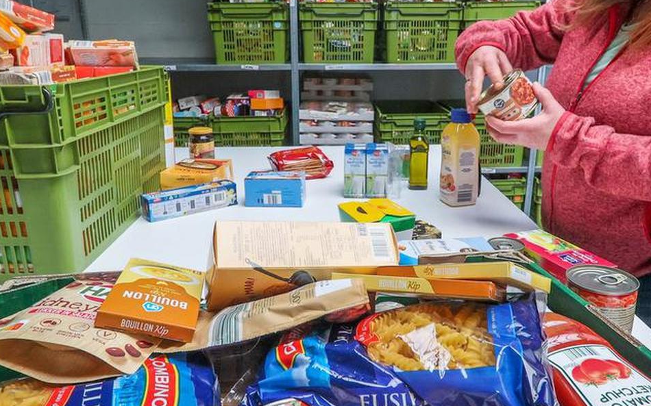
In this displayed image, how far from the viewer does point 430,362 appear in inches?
18.6

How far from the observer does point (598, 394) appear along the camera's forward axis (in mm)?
453

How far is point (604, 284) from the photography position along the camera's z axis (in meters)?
0.67

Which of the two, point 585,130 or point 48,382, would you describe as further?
point 585,130

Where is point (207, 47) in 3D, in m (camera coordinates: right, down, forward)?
(-0.71, -0.95, 3.14)

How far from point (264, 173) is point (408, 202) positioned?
0.37 m

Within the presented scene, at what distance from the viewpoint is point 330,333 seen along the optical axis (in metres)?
0.53

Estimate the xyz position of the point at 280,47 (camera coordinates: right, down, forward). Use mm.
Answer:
(-217, -776, 2547)

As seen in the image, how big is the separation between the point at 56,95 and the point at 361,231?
546 millimetres

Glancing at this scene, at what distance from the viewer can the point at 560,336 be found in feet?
1.76

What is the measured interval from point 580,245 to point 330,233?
2.04 feet

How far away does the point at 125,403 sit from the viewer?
438mm

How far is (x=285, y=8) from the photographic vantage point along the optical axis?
247 cm

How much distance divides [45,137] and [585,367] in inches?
32.6

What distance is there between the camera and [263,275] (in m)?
0.59

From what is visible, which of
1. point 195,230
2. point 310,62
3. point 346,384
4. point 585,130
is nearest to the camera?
point 346,384

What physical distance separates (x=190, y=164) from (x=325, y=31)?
138 centimetres

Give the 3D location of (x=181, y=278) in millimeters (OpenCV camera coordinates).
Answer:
(-164, 84, 619)

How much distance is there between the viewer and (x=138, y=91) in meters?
1.24

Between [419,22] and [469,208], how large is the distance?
1.55 m

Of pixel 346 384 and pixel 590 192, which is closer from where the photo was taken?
pixel 346 384

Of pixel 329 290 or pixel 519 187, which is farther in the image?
pixel 519 187

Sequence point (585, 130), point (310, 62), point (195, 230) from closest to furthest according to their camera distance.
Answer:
1. point (585, 130)
2. point (195, 230)
3. point (310, 62)
